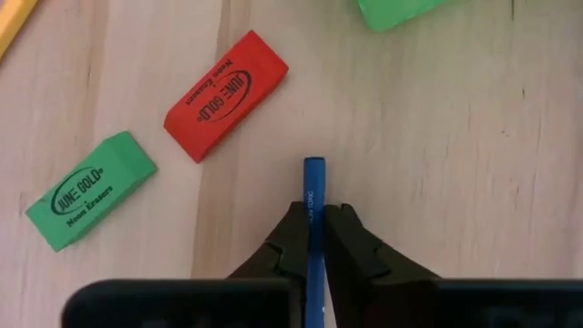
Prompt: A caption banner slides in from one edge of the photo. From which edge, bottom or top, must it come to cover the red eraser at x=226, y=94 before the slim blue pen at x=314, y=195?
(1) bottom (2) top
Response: 2

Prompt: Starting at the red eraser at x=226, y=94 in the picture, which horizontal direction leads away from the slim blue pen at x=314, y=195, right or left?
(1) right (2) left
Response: 2

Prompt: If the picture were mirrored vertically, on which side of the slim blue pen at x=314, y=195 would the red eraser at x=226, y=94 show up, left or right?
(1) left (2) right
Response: 1

